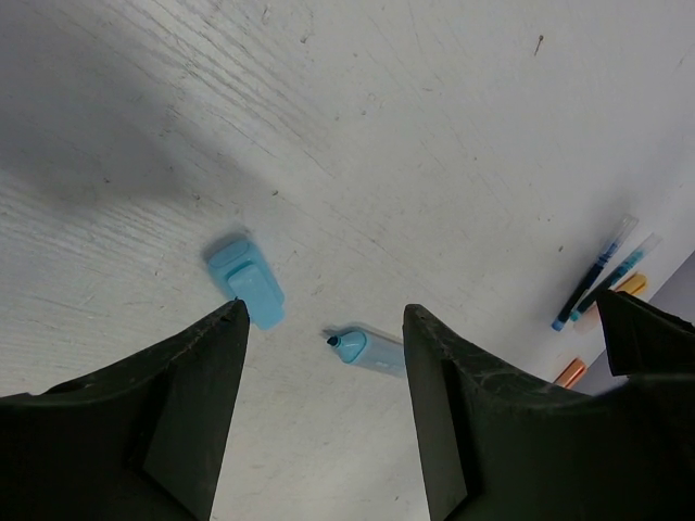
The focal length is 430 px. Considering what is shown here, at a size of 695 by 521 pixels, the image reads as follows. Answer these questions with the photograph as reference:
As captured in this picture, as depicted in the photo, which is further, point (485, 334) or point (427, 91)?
point (485, 334)

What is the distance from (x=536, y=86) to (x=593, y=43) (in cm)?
4.6

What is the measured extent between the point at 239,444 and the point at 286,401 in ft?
0.137

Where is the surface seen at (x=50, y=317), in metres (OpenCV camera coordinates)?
(-0.114, 0.021, 0.166)

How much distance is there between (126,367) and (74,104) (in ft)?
0.305

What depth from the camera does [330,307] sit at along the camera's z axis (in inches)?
9.97

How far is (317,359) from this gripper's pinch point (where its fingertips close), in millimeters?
133

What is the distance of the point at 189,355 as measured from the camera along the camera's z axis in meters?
0.096

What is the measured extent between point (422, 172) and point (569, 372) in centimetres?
50.3

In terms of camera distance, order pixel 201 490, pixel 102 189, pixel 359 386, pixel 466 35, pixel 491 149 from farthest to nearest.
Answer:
pixel 359 386 > pixel 491 149 > pixel 466 35 > pixel 102 189 > pixel 201 490

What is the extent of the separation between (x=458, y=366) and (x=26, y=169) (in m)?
0.144

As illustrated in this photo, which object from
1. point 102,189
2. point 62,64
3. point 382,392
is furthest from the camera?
point 382,392

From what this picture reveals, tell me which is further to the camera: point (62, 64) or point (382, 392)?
point (382, 392)

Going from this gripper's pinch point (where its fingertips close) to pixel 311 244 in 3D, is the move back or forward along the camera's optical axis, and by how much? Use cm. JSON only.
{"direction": "forward", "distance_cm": 6.9}

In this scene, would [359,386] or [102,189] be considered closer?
[102,189]

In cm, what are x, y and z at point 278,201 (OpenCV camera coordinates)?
(-2.7, -2.9, 19.3)

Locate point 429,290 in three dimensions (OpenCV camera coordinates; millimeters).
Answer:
(64, 18, 301)

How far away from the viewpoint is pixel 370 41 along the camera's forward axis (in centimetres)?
17.5

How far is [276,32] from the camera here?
0.153 meters

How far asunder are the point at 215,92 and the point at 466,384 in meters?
0.132

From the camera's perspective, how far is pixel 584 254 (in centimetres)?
41.5

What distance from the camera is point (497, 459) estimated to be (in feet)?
0.201

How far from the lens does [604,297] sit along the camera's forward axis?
0.404 m

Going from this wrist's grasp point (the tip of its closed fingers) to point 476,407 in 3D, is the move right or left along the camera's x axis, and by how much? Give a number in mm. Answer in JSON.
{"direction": "right", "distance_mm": 27}

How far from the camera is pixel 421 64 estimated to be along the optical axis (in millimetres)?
194

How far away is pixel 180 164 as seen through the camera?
0.161 metres

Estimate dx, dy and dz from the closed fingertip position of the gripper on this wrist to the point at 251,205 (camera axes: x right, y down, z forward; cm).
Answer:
(-3.3, -4.3, 3.8)
